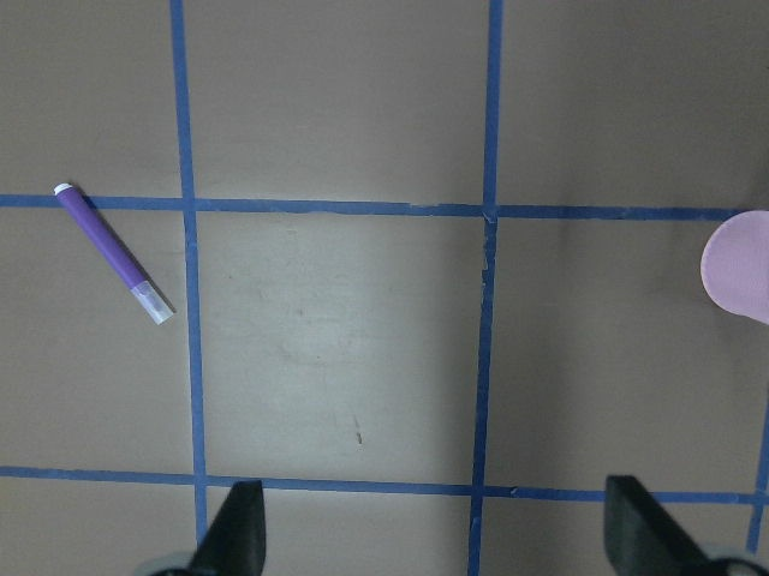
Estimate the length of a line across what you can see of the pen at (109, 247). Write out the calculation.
Actual size ≈ 13.3 cm
Opposite edges: (60, 184), (165, 318)
Apparent size = √((165 − 60)² + (318 − 184)²) = 170 px
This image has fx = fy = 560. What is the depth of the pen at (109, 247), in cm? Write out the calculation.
Depth = focal length × actual size ÷ apparent size = 560 × 13.3 ÷ 170 = 43.8 cm
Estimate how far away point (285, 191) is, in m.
0.444
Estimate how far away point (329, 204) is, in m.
0.445
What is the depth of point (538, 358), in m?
0.461
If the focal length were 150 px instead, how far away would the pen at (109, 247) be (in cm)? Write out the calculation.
Depth = focal length × actual size ÷ apparent size = 150 × 13.3 ÷ 170 = 11.7 cm
